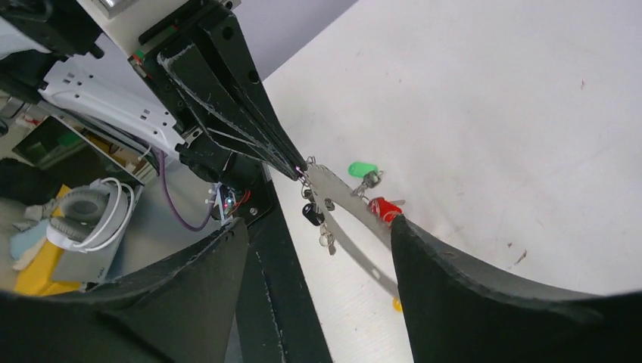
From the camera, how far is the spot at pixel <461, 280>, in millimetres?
77 millimetres

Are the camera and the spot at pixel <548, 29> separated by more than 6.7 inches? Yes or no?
yes

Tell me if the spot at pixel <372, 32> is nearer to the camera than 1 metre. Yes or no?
yes

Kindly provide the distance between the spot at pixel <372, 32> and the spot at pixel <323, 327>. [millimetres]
524 millimetres

